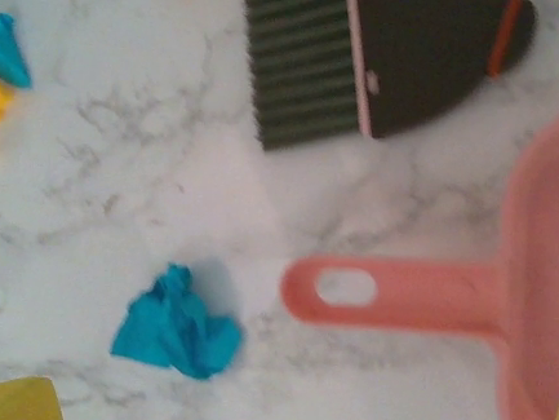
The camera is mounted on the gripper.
Compute the norm of the vector from the blue scrap seen at (176, 330) to point (469, 54). In centimetres, please. Answer: 17.7
Which one is more in the foreground, point (43, 29) or the blue scrap seen at (176, 330)? Answer: blue scrap seen at (176, 330)
Point (469, 54) vs point (356, 275), which is nearer the lens? Answer: point (469, 54)
Estimate the distance from the camera to point (456, 13). In centimetres, please. Answer: 18.9
